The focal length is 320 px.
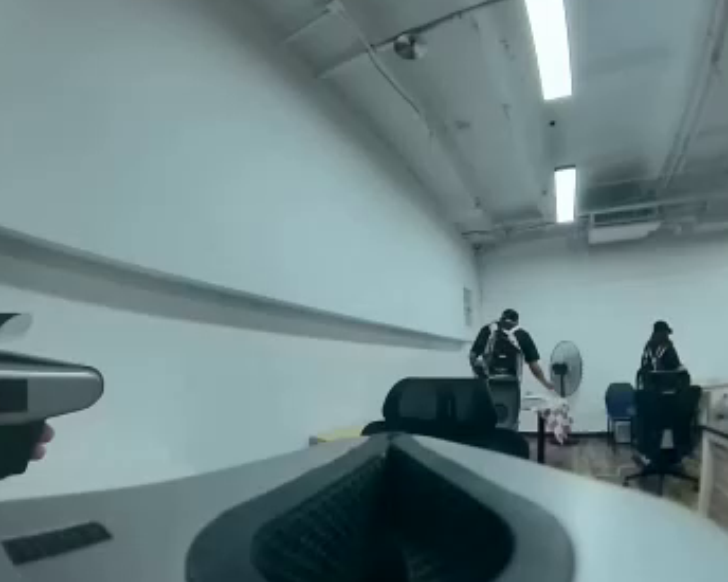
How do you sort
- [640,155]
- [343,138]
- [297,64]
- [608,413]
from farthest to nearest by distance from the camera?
1. [608,413]
2. [640,155]
3. [343,138]
4. [297,64]

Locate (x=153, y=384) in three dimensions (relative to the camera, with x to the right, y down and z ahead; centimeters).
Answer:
(-82.9, 36.4, 111.9)

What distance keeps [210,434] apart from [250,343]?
1.530 ft

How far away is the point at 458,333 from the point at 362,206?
215.8 centimetres

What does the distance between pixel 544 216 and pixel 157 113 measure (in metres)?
4.298

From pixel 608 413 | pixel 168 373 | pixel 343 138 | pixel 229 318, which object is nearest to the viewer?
pixel 168 373

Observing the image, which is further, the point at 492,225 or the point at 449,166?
the point at 492,225

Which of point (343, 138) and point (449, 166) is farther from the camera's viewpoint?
point (449, 166)

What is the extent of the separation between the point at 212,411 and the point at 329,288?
918 millimetres

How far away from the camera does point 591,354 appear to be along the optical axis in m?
3.695

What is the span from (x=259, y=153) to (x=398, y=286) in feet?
4.976

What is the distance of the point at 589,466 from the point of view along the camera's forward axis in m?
2.498

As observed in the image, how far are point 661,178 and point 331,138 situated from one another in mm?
3957

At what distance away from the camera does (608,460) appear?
2.552 metres

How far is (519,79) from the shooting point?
6.371 feet

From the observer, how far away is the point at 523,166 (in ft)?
10.118

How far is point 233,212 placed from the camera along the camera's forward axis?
4.513 feet

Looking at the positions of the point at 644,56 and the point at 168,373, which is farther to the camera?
the point at 644,56

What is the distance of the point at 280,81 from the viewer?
1661 mm

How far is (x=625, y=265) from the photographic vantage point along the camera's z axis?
3633 mm

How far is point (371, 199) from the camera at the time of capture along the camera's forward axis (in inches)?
93.47

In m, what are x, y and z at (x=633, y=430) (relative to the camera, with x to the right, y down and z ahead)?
(2.288, 1.221, 2.070)

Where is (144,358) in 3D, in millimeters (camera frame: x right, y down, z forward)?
(-851, 262, 1107)
